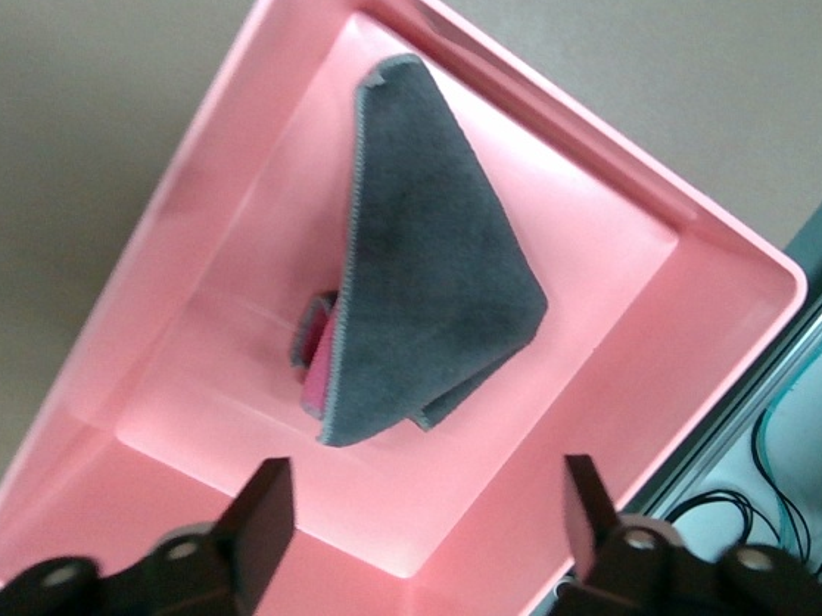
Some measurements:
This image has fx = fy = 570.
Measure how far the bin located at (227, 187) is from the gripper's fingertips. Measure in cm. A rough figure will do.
18 cm

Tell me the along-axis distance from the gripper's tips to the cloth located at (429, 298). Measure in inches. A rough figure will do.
6 in

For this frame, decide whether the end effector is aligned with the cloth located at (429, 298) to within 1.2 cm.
Nope

